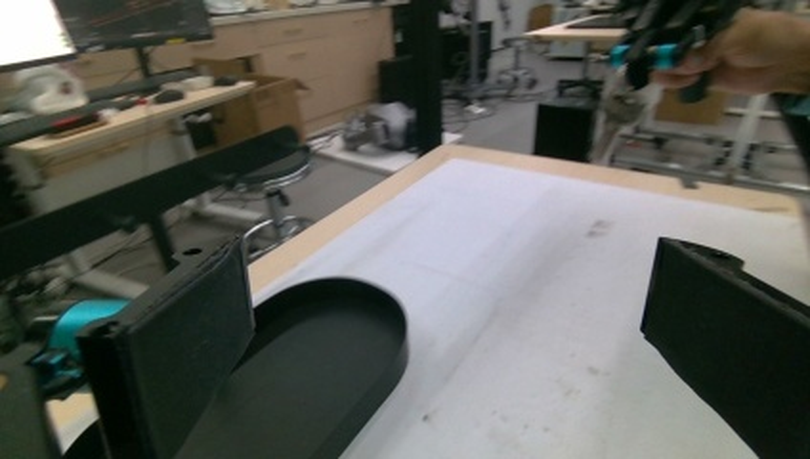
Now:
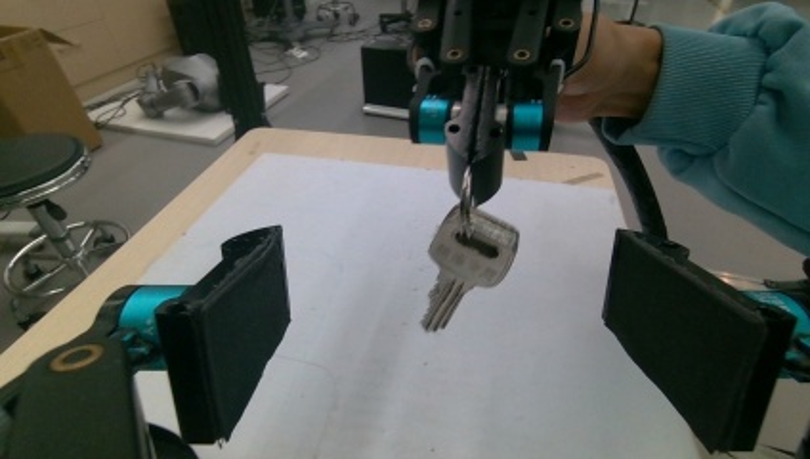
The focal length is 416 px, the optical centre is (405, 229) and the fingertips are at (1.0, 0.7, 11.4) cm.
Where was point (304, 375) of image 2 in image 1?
[474, 292]
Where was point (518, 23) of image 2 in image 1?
[682, 9]
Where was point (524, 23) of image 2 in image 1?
[685, 9]
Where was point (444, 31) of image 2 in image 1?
[640, 17]
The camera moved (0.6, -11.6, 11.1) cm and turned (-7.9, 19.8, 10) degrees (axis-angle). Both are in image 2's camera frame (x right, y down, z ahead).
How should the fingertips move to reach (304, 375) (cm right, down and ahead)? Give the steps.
Same point in image 1: (474, 292)
Lens distortion: small
With the camera's turn undone = (474, 292) rotated by (7.9, -19.8, -10) degrees = (334, 234)
Disparity in y = 234 − 375 = -141 px
Pixels from centre = 234 − 229 = 5 px
Depth = (focal length × move down − pixels from centre × move ahead) / disparity = (416 × (-11.6) − 5 × 11.1) / (-141) = (-4825.6 − 55.5) / (-141) = -4881.1 / (-141) = 34.6 cm
Right of the camera = (x − centre x) × depth / focal length = (304 − 405) × 34.6 / 416 = -8.4 cm
Down from the camera = (y − centre y) × depth / focal length = (375 − 229) × 34.6 / 416 = 12.1 cm
From the fingertips = (right, down, depth) − fingertips = (-8.4, 12.1, 34.6) − (1.0, 0.7, 11.4) = (-9.4, 11.4, 23.2) cm
Between the fingers? no
